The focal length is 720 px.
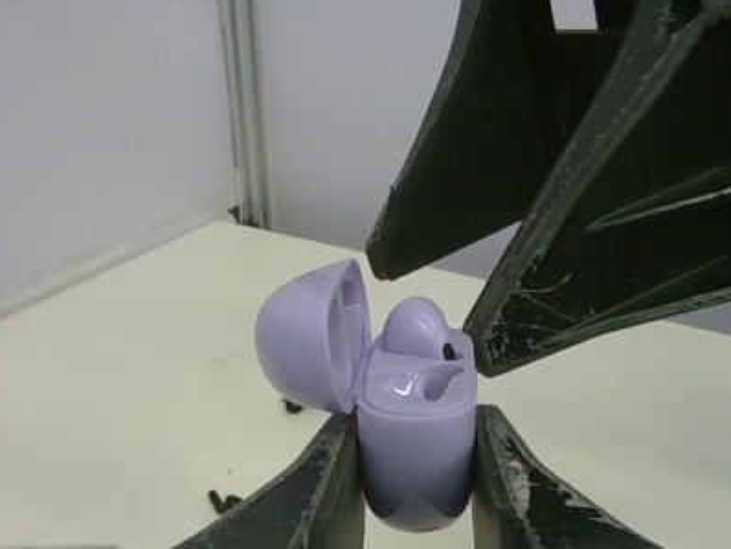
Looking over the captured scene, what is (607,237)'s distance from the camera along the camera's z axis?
146mm

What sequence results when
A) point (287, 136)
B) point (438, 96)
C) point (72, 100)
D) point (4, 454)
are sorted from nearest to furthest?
point (438, 96) → point (4, 454) → point (72, 100) → point (287, 136)

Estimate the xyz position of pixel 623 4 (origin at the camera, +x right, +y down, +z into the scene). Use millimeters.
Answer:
(70, -73, 192)

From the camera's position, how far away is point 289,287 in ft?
0.415

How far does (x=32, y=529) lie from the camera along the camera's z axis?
1.507 ft

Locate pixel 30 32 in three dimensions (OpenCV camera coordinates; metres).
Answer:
(-0.304, -0.220, 0.696)

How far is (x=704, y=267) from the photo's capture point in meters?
0.155

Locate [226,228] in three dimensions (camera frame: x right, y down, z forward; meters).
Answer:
(-0.174, -0.057, 0.936)

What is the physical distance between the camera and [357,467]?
0.389 ft

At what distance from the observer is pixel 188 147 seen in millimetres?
904

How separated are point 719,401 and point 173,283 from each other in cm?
55.5

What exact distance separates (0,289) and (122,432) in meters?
0.262

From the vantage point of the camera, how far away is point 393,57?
83.3cm

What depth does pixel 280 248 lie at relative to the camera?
0.878 m

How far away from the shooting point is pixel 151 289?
2.546 ft

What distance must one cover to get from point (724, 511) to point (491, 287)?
1.344ft

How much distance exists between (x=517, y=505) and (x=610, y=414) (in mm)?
508

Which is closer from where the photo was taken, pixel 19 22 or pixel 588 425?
pixel 588 425

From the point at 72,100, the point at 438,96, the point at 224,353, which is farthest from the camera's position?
the point at 72,100

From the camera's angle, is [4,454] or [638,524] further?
[4,454]

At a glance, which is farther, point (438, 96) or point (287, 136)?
point (287, 136)

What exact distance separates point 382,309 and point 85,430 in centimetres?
30.2

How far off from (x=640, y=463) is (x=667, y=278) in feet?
1.307
